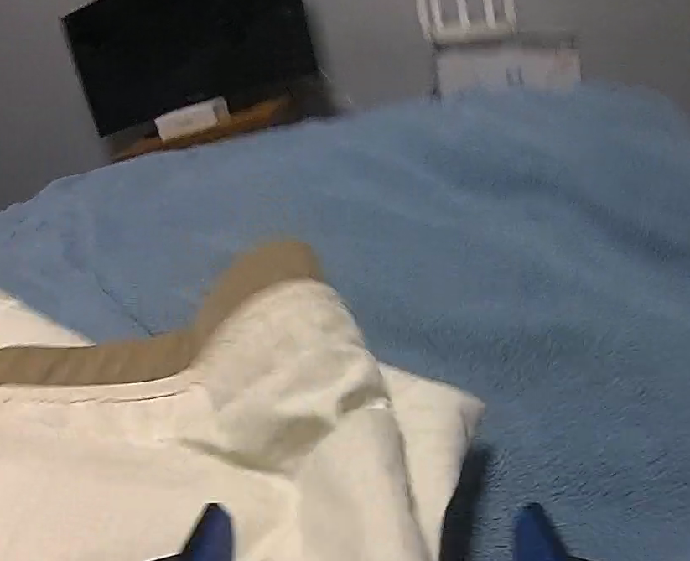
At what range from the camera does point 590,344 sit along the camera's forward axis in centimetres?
20.3

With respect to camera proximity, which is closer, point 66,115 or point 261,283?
point 261,283

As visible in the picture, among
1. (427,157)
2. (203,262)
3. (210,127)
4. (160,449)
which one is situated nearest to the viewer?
(160,449)

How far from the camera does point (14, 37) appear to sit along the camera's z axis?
1.400 metres

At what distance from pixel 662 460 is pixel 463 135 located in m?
0.390

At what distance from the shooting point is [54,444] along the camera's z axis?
16.9 centimetres

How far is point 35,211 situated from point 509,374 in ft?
2.511

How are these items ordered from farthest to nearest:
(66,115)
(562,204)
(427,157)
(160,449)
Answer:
(66,115)
(427,157)
(562,204)
(160,449)

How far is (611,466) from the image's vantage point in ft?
0.506

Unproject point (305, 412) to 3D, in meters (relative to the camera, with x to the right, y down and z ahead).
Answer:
(-0.012, 0.039, 0.150)

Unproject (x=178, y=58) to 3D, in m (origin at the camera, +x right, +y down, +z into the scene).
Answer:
(-0.469, -0.652, 1.341)

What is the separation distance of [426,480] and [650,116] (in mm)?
483

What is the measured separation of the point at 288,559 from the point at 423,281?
0.624ft

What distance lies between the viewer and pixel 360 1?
1276 mm

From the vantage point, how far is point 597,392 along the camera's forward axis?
182 millimetres

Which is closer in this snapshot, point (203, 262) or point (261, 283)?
point (261, 283)

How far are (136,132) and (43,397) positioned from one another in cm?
155.2

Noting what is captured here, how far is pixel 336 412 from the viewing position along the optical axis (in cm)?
14.8

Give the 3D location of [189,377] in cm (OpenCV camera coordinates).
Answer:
(-5.7, 3.4, 18.2)

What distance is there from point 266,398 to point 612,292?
6.61 inches

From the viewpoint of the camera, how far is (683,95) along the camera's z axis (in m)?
1.201

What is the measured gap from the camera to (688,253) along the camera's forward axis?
0.238 m

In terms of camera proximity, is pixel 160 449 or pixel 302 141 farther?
pixel 302 141
